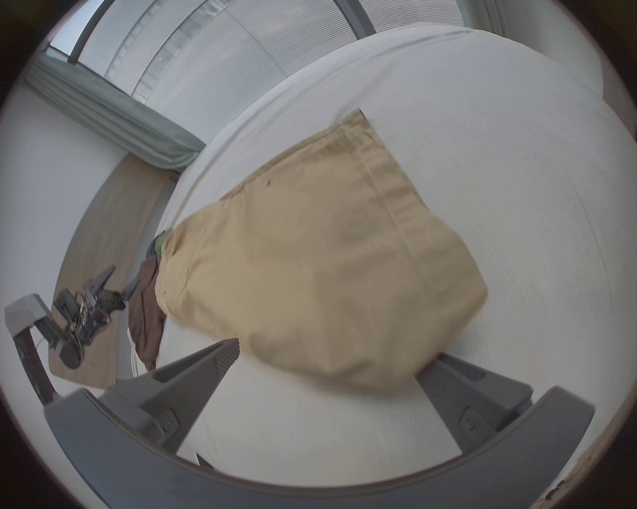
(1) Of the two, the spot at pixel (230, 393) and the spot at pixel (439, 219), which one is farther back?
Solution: The spot at pixel (230, 393), by depth.
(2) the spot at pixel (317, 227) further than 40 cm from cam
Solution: no
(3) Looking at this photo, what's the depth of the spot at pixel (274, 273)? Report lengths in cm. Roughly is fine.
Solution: I'd say 15 cm.
